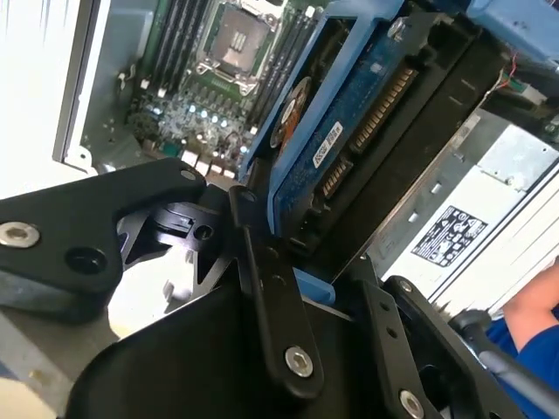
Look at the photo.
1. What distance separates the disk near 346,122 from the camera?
about 0.104 m
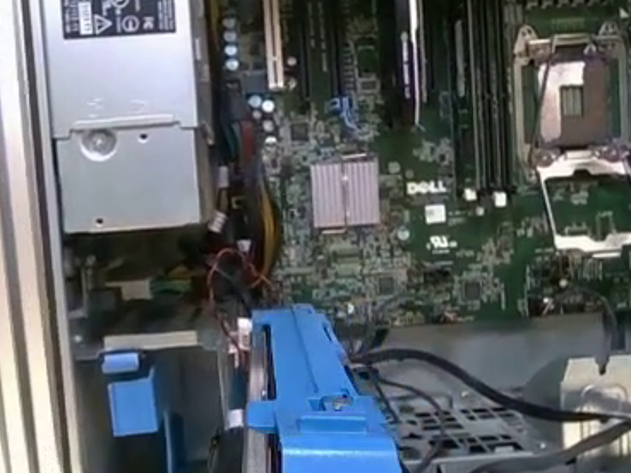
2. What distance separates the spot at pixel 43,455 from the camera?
about 0.473 m
